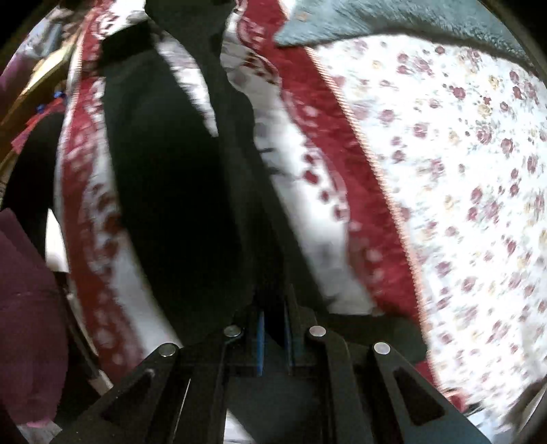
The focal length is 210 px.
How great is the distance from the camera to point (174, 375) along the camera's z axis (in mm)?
53

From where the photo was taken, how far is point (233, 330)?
77 mm

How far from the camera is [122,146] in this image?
0.19m

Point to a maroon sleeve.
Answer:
[27, 301]

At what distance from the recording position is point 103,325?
0.516 feet

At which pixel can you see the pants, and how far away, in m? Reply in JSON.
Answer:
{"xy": [178, 191], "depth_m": 0.202}

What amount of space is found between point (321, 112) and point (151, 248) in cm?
33.9

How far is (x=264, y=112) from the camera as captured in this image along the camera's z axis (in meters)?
0.27

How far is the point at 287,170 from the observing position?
26.0 centimetres

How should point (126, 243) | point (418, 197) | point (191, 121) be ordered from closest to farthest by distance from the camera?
point (126, 243) < point (191, 121) < point (418, 197)

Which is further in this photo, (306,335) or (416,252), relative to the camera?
(416,252)

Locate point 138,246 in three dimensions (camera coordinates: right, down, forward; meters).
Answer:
(-0.136, 0.012, 0.186)

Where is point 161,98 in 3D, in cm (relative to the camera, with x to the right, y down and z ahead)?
(-14.3, -17.9, 20.4)

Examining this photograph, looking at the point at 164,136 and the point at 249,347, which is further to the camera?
the point at 164,136

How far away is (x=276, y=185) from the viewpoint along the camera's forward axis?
0.819ft

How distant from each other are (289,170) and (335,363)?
24.1 centimetres

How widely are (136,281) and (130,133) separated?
177 millimetres

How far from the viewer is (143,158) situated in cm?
19.6

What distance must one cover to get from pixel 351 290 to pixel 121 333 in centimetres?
28.0
